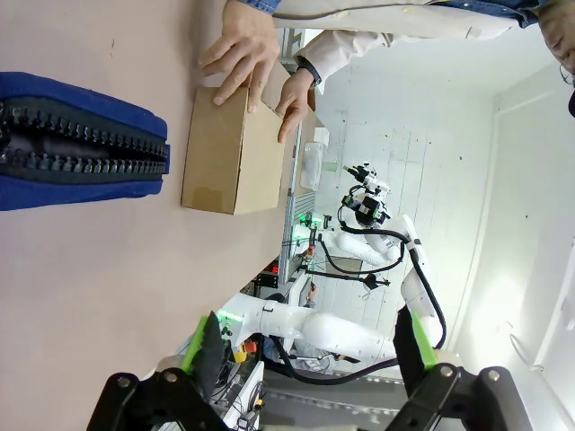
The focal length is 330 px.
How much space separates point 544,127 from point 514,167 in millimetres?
633

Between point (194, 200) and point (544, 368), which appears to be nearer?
point (194, 200)

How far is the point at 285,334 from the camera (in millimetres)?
989

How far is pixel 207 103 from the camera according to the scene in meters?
0.441

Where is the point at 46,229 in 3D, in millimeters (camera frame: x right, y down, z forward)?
(-215, 8, 234)

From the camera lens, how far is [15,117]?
118 mm

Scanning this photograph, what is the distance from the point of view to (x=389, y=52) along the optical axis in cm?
257.7

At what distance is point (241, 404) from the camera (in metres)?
1.049

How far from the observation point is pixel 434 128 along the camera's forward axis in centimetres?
311.6

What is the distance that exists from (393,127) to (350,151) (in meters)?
0.533

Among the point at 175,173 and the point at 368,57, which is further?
the point at 368,57

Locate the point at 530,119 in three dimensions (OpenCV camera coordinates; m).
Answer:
(2.103, -0.871, 2.164)

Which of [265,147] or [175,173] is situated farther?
[265,147]

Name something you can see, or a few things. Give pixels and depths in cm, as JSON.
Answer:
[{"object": "pouch", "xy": [76, 138], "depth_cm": 15.4}, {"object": "box", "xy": [234, 153], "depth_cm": 42.7}]

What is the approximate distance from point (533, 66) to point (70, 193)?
2.993 metres

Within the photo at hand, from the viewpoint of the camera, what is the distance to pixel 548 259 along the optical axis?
5.872 ft

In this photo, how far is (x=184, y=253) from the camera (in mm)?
498

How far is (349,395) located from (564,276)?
271.4 cm
